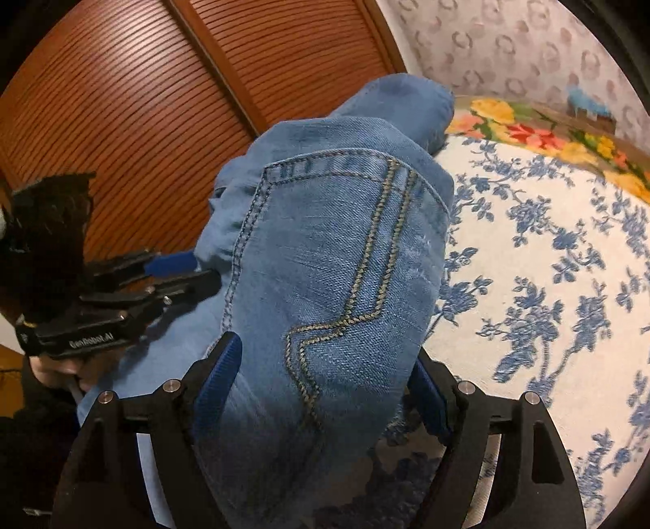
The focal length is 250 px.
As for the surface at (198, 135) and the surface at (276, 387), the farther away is the surface at (198, 135).
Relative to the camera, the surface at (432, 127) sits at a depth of 18 cm.
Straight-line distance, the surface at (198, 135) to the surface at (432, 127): 64 cm.
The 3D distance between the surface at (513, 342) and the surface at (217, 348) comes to 14 cm.
